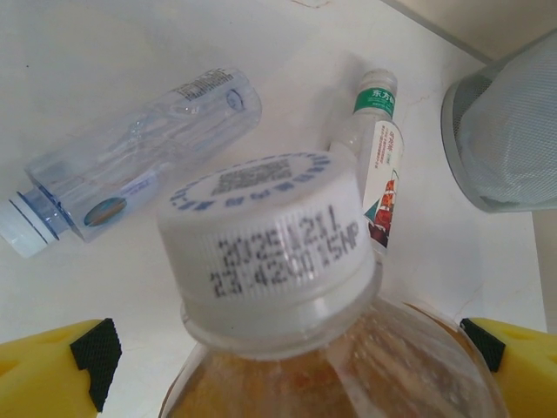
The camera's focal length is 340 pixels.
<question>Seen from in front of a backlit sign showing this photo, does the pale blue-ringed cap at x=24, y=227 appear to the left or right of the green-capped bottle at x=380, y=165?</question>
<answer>Left</answer>
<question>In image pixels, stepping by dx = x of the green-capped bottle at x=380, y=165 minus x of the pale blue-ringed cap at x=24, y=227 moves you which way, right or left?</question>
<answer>Right</answer>
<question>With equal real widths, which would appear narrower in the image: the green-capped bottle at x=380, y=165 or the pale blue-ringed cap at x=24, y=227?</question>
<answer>The green-capped bottle</answer>
